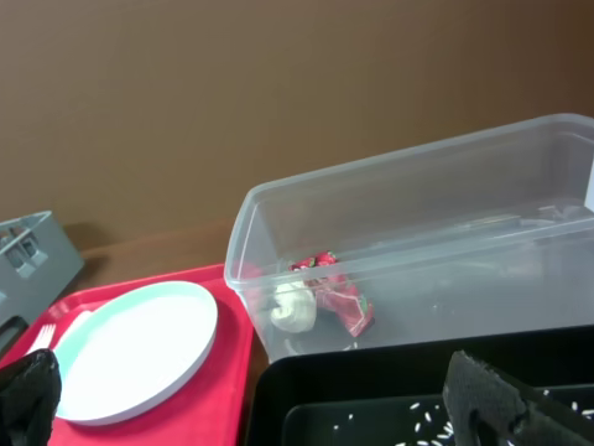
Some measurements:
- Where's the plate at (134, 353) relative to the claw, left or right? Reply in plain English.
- The lateral correction needed for the plate at (134, 353) is to the left.
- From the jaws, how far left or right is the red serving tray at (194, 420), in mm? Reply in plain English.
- The left/right gap between the gripper fingers and the red serving tray at (194, 420) measures 46 millimetres to the left.
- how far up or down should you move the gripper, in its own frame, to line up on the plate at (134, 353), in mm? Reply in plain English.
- The TCP, moving up or down in the end effector's frame to center on the plate at (134, 353), needs to go 219 millimetres down.
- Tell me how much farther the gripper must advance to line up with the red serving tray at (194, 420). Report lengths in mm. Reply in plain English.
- Only counting the approach direction, the red serving tray at (194, 420) is forward of the fingertip plane by 149 millimetres.
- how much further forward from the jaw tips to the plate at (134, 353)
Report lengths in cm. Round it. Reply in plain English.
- The along-axis distance from the fingertips to the plate at (134, 353) works out to 24 centimetres.
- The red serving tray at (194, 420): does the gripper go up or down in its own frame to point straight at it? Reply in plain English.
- To aim directly at the red serving tray at (194, 420), the end effector must shift, in its own frame, down.
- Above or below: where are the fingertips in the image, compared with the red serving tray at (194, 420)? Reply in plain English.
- In the image, the fingertips are above the red serving tray at (194, 420).
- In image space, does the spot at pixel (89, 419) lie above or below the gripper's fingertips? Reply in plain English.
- In the shot, the spot at pixel (89, 419) is below the gripper's fingertips.
